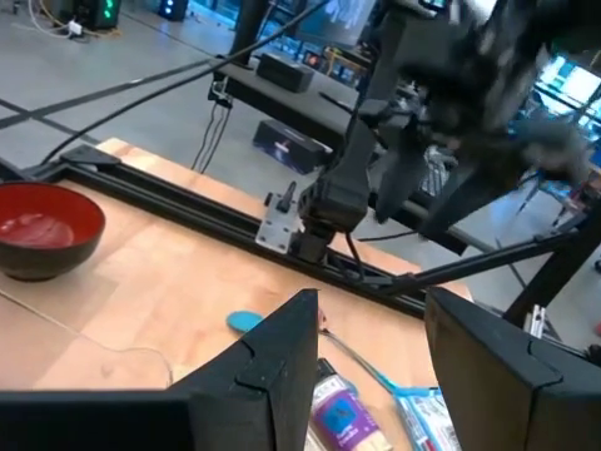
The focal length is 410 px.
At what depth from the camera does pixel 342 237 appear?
0.744m

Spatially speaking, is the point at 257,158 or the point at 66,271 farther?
the point at 257,158

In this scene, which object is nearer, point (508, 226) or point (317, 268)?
point (317, 268)

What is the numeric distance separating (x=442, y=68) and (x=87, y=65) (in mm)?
3721

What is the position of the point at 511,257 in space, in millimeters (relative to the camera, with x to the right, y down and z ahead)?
(316, 48, 581)

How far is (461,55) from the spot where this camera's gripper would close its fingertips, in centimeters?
20.7

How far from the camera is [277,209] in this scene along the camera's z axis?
2.317ft

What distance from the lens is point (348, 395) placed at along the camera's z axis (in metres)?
0.393

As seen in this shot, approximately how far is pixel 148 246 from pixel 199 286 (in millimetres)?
89

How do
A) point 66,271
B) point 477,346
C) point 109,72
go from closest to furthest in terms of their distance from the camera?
point 477,346 → point 66,271 → point 109,72

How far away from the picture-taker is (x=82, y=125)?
2.489m

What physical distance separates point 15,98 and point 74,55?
1120mm

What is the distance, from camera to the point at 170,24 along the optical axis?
5158 mm

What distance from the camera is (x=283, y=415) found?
2.65 inches

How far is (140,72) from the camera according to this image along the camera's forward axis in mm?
3726

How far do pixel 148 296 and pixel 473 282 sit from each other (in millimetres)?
2771

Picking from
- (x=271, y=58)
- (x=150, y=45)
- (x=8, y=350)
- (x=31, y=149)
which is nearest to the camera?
(x=8, y=350)

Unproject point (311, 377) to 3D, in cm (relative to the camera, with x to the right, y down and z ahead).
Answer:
(0.3, 3.5, 9.2)

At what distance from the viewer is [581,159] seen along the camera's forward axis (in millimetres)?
238

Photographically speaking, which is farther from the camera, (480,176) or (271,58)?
(271,58)

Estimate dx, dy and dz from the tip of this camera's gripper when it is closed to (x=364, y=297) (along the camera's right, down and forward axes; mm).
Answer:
(84, 94, 526)

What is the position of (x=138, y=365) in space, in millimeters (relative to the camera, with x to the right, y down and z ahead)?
(-151, 132, 391)

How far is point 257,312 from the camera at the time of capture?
20.21 inches

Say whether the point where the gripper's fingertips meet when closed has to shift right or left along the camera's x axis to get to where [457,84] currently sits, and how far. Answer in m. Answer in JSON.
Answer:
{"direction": "right", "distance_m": 0.089}

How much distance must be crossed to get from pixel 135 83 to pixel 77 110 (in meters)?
0.926

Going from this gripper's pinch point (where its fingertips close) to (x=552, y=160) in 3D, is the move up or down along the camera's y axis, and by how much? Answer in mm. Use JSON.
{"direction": "up", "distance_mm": 61}

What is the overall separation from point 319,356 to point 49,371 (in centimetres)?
27.4
